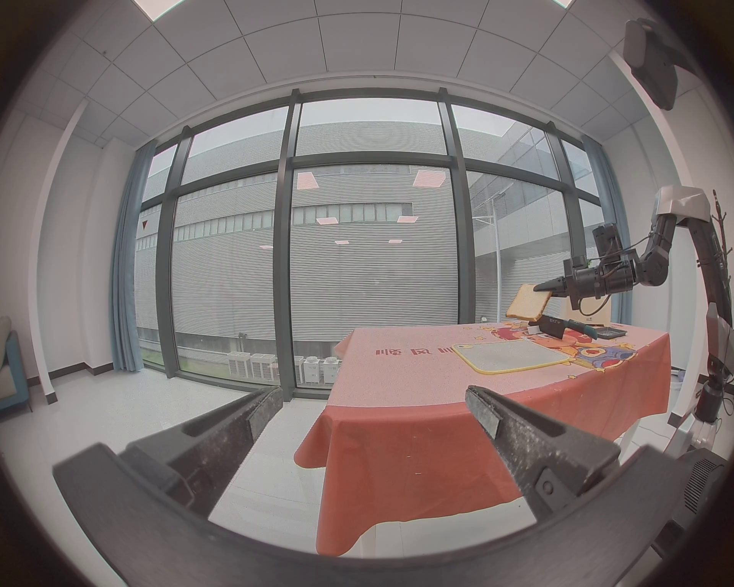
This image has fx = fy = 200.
Estimate depth: point (493, 179).
=> About 1.52 metres.
Length of the straight line joining point (353, 231) and point (227, 279)?
=> About 1.22 metres.
What distance separates point (423, 463) from the camera?
=> About 0.22 metres.
Point (321, 456) vs point (527, 274), which is nearer the lens?
=> Point (321, 456).
Range to point (390, 355)?
=> About 0.48 metres.
Compute the depth of point (227, 279) in camera coordinates.
=> About 1.60 metres.
I'd like the distance from the camera to point (353, 231).
=> About 1.59 metres.
